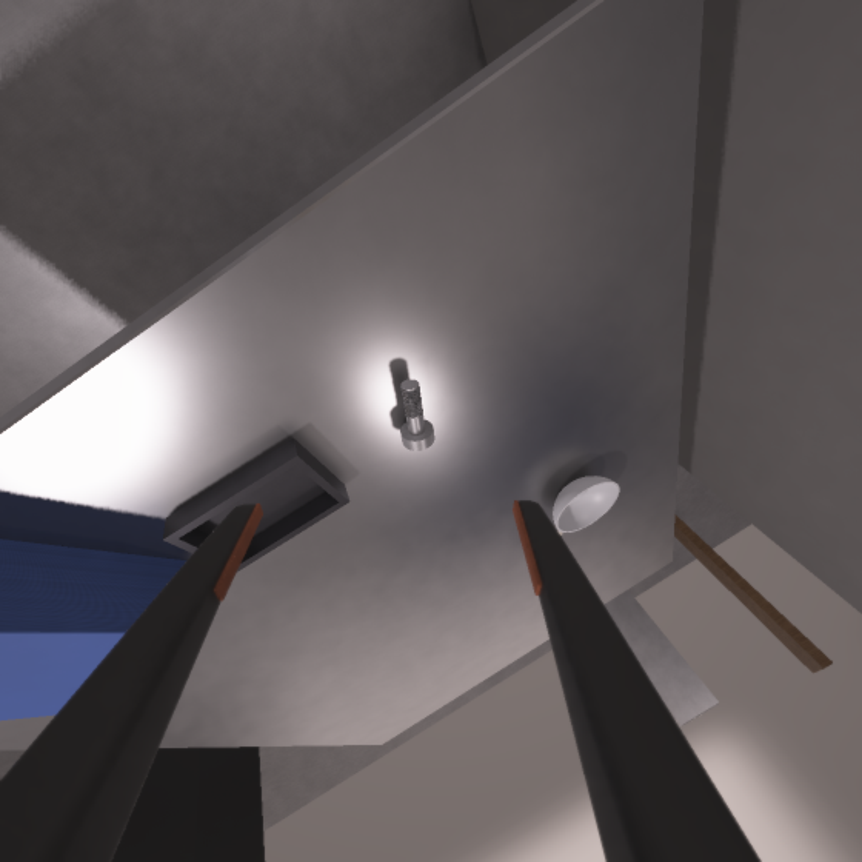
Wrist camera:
Going 5.6 centimeters along the direction the fingers point: short of the box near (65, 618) still? Return JSON.
Answer:
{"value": true}
How far does the TCP still need to travel forward to reach the level of the bolt (cm)? Return JSON.
Answer:
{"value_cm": 20.9}
How much do the fingers need to go left or right to get in line with the box (cm)? Return JSON. Positive means right.
Answer:
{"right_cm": -24.5}
right shift needed to reach the tray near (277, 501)? Return JSON.
Answer:
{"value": false}
By how much, and which way, is point (125, 353) off to the side of the gripper (cm)? Return JSON. Count right as positive.
Answer:
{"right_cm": -17.5}
fingers to point (260, 388) how far
Measure in cm. Return JSON.
Answer:
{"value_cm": 22.3}
What about point (468, 283), within 13 centimeters of the jaw tips? Return JSON.
Answer:
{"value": false}
The tray — how far ahead of the fingertips along the approach axis (cm)? Return JSON.
Answer:
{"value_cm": 19.0}
